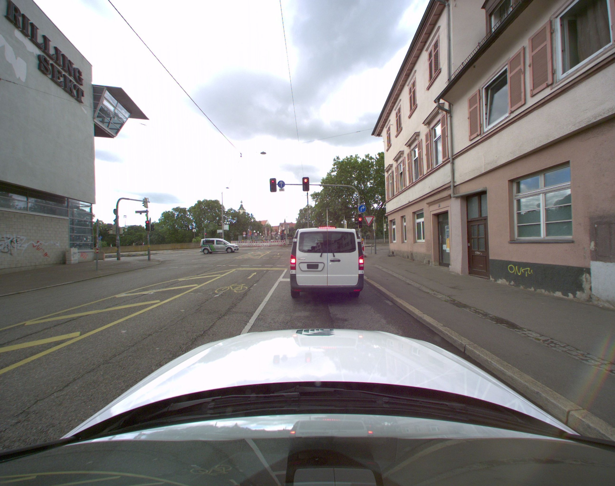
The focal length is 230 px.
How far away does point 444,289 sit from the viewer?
696 cm

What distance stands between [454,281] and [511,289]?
5.37ft

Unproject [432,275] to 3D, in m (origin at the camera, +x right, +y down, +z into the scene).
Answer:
(4.92, 1.38, 9.39)

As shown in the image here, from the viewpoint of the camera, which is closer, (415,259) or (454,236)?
(454,236)

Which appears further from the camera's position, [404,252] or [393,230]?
[393,230]

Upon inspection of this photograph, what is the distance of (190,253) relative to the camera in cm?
2601

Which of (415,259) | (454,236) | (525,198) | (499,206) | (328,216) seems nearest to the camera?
(525,198)

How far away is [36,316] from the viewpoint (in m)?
5.04

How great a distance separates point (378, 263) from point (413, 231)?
2.81 meters

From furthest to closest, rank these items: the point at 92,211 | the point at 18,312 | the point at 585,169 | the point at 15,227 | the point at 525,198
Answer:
1. the point at 92,211
2. the point at 15,227
3. the point at 525,198
4. the point at 18,312
5. the point at 585,169

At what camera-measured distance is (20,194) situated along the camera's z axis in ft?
46.3

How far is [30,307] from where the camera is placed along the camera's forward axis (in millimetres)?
5786

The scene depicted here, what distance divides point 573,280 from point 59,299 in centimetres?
1324

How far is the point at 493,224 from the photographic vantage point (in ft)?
24.1

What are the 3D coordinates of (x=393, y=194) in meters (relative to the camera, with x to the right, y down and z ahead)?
(5.75, -3.26, 16.24)

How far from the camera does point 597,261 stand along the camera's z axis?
15.7 feet

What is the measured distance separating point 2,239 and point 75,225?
495 cm

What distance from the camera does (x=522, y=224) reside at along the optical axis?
21.9 ft

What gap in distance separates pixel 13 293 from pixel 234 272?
7.43 meters

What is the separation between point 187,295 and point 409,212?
12153 mm

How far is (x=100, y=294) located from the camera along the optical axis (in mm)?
7098

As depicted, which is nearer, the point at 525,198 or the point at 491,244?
the point at 525,198

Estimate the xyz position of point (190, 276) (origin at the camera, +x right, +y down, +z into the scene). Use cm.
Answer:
(-542, 154, 1031)
